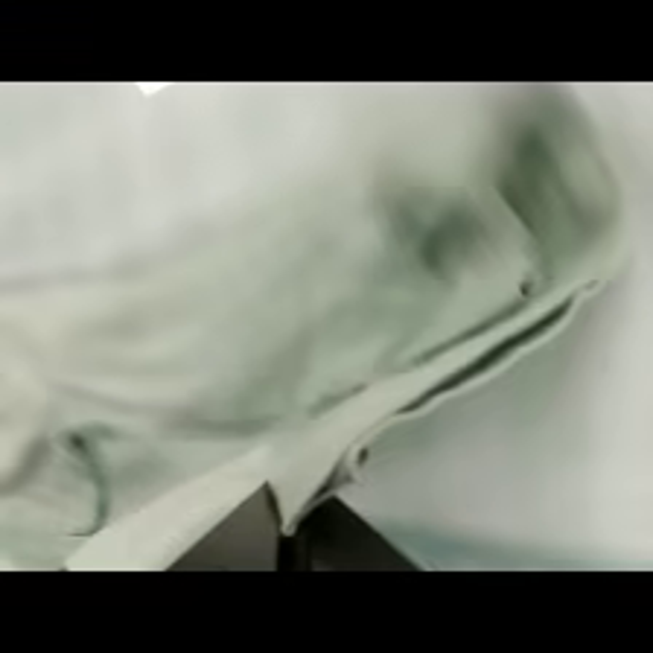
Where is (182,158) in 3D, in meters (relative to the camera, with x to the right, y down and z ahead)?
(-0.070, -0.142, 0.465)

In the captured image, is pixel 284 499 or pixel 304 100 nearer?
pixel 284 499

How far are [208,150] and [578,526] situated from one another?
0.32 m

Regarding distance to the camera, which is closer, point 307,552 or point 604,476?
point 307,552

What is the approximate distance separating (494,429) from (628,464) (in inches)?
2.58

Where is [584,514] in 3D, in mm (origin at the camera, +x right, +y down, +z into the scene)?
(148, 75, 329)

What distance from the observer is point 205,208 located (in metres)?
0.45

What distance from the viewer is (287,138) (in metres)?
0.41

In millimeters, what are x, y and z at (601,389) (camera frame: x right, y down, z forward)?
(151, 13, 318)

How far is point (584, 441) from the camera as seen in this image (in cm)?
32.6

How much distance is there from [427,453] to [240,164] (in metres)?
0.22

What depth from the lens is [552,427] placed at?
1.100 ft

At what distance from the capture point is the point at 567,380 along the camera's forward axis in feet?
1.08

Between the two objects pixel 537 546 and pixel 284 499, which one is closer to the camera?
pixel 284 499

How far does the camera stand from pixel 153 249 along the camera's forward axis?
0.48 m

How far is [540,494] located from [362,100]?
0.23 metres

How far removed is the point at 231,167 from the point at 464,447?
0.755 feet

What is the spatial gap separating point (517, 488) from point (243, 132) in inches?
10.70

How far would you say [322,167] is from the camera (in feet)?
1.29

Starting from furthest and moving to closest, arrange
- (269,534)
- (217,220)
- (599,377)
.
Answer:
(217,220) → (599,377) → (269,534)

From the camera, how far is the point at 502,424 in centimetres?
35.2

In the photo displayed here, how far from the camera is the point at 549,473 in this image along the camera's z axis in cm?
33.8

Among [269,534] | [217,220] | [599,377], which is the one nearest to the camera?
[269,534]
